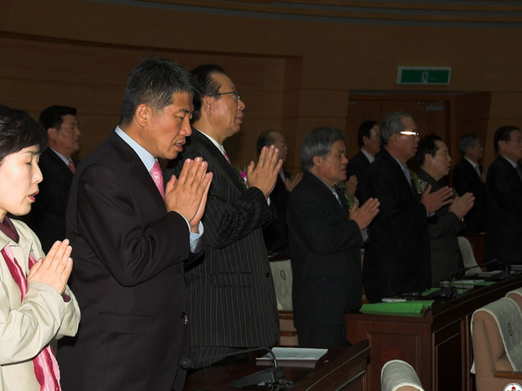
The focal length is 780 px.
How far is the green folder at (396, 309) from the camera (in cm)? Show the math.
Edge pixels: (360, 308), (430, 308)
Physical span parallel to the image plane ~ 32.5 cm
Span in pixels = 430 - 360 = 70 px
Distance from the camera = focal length * physical span / span in pixels = 780 * 32.5 / 70 = 362.1 cm
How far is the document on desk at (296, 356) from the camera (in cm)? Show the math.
Edge pixels: (257, 357), (322, 357)
Physical span parallel to the image plane ~ 21.7 cm
Span in pixels = 322 - 257 = 65 px
Distance from the camera = focal length * physical span / span in pixels = 780 * 21.7 / 65 = 260.4 cm
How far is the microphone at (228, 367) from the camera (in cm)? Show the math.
Edge pixels: (184, 378), (283, 370)
Physical span parallel to the image plane ~ 27.6 cm
Span in pixels = sqrt((283 - 184)**2 + (378 - 370)**2) = 99 px
Distance from the camera = focal length * physical span / span in pixels = 780 * 27.6 / 99 = 217.5 cm
